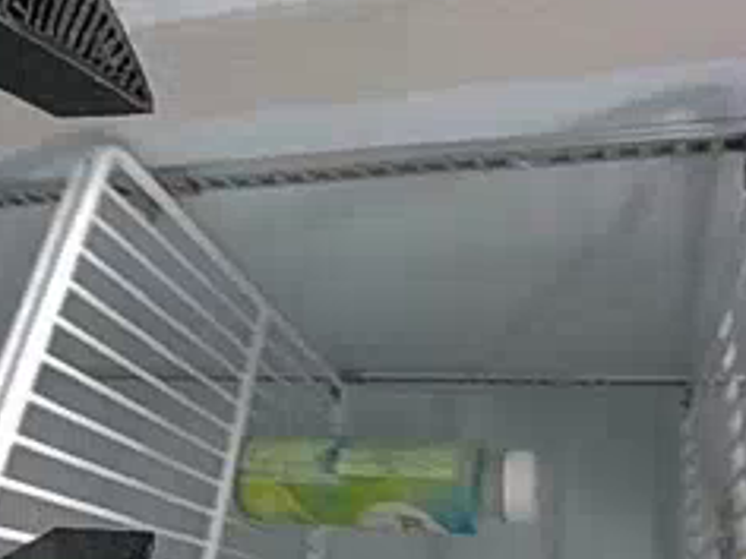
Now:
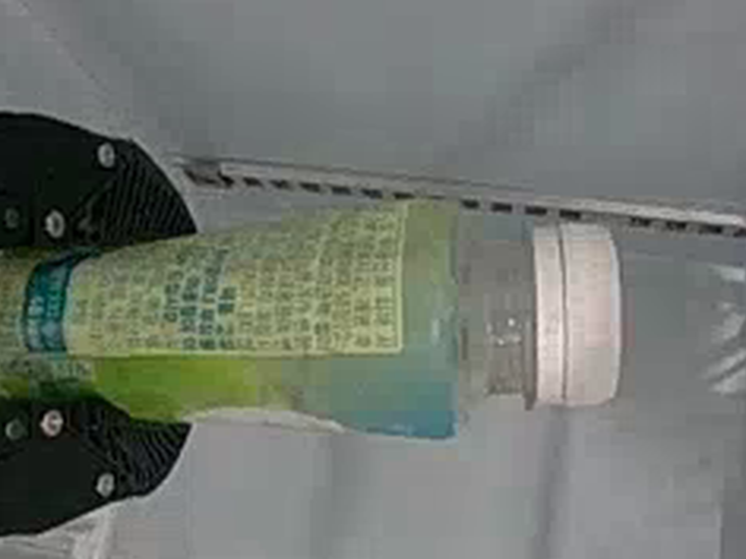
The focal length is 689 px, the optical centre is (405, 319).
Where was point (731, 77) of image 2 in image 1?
[589, 326]
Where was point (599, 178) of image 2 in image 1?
[553, 364]
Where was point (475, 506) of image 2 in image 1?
[516, 547]
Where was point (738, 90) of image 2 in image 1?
[594, 330]
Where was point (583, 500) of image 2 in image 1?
[575, 537]
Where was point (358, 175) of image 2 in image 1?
[432, 372]
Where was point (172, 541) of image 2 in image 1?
out of view
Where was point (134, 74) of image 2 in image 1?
[325, 341]
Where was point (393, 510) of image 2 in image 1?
[470, 554]
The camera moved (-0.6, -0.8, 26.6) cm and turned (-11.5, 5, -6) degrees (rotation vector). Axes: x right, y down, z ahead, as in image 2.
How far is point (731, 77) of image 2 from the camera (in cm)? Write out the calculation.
Same point in image 1: (589, 326)
Lens distortion: small
Corrected for the turn = (589, 326) rotated by (11.5, -5, 6) degrees = (534, 204)
Parallax in x = 534 - 731 = -197 px
Pixels from centre = 534 - 405 = 129 px
Depth = (focal length * move right - pixels from centre * move ahead) / parallax = (689 * (-0.6) - 129 * 26.6) / (-197) = (-413.4 - 3431.4) / (-197) = -3844.8 / (-197) = 19.5 cm
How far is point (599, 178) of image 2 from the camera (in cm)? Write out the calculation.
Same point in image 1: (553, 364)
Lens distortion: small
Corrected for the turn = (553, 364) rotated by (11.5, -5, 6) degrees = (493, 238)
Parallax in x = 493 - 599 = -106 px
Pixels from centre = 493 - 405 = 88 px
Depth = (focal length * move right - pixels from centre * move ahead) / parallax = (689 * (-0.6) - 88 * 26.6) / (-106) = (-413.4 - 2340.8) / (-106) = -2754.2 / (-106) = 26.0 cm
